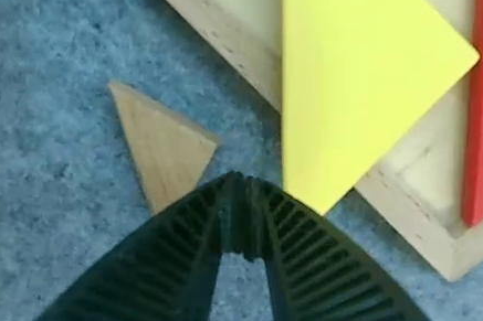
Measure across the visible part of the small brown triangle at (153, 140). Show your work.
Real size ≈ 2.0 cm
Endpoints: (129, 149), (199, 126)
Size in the image = sqrt((199 - 129)^2 + (149 - 126)^2) = 74 px
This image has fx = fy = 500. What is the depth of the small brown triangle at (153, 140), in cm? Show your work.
Depth = focal length * real size / size in the image = 500 * 2.0 / 74 = 13.5 cm
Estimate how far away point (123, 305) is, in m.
0.082
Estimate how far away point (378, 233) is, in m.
0.142
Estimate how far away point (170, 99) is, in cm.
14.1
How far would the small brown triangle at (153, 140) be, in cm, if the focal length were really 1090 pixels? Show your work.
Depth = focal length * real size / size in the image = 1090 * 2.0 / 74 = 29.5 cm
